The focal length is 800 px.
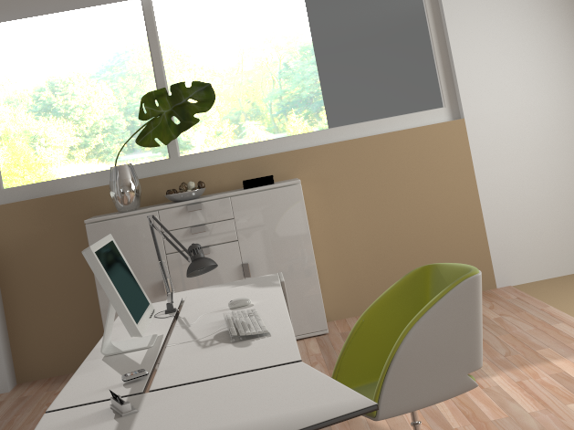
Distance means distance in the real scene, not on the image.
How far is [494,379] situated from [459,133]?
237 centimetres

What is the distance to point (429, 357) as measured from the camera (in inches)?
109

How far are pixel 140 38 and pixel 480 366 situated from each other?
4.05 metres

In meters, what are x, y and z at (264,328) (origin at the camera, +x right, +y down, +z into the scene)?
(-0.08, 0.41, 3.03)

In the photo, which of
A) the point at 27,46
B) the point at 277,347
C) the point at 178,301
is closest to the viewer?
the point at 277,347

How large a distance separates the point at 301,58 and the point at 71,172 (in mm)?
1936

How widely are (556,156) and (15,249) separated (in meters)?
4.10

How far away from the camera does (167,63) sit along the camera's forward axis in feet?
19.7

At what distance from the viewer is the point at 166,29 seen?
5.99 metres

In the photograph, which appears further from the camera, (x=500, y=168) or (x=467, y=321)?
(x=500, y=168)

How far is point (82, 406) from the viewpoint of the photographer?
2.52 m

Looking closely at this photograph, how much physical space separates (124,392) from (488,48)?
438 centimetres

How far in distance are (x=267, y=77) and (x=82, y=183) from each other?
1.61 m

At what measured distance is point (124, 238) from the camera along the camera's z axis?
5.61 m

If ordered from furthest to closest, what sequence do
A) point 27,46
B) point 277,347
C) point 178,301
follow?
1. point 27,46
2. point 178,301
3. point 277,347

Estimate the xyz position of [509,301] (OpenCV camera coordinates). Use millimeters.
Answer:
(1547, 594, 5698)

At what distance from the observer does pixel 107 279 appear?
2.98 m

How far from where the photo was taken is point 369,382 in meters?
3.05

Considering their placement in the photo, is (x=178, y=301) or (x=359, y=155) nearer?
(x=178, y=301)

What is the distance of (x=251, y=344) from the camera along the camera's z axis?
2.90 metres

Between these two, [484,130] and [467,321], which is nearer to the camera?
[467,321]

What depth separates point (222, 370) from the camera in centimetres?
264

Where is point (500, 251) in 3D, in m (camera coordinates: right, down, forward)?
(1.61, 0.27, 6.15)
